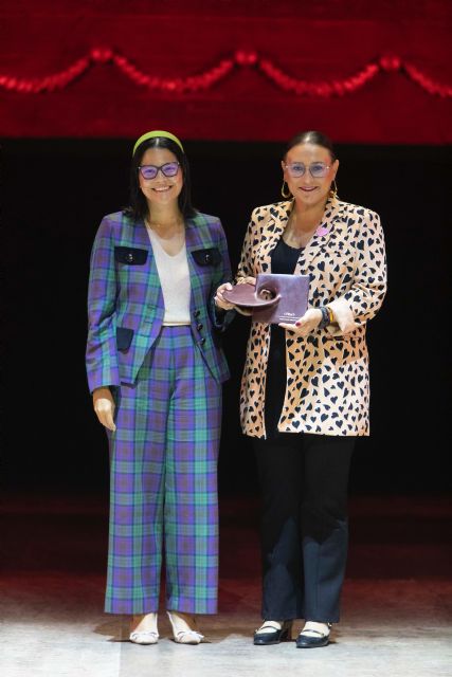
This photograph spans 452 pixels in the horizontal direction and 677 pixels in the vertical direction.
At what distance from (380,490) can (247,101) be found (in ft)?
15.8

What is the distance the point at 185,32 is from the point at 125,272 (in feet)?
7.60

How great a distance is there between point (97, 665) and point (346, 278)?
1360mm

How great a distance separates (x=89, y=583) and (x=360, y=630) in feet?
5.55

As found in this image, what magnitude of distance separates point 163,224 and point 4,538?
12.3 ft

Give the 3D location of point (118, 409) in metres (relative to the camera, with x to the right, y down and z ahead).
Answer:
(-0.32, 0.21, 7.68)

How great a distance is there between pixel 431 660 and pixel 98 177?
664cm

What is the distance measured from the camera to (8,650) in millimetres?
7535

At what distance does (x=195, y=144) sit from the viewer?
461 inches

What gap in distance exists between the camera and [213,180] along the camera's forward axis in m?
13.6

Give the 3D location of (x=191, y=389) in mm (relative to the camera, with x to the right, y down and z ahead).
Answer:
(-103, 152, 7730)

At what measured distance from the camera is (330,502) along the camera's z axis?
760 centimetres

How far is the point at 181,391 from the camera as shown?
7.73 m

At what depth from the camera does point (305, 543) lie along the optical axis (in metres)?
7.67

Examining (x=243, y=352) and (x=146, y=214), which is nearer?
(x=146, y=214)

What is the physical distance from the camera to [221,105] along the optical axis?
10.1 m

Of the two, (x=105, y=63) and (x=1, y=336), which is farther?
(x=1, y=336)

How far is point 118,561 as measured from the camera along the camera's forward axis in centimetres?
768

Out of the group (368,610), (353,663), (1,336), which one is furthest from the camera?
(1,336)

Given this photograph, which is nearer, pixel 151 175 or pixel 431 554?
pixel 151 175

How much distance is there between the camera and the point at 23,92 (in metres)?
9.87

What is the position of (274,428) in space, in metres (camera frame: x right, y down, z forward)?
(0.14, 0.26, 7.61)

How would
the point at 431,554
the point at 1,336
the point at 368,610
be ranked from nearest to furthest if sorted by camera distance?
1. the point at 368,610
2. the point at 431,554
3. the point at 1,336
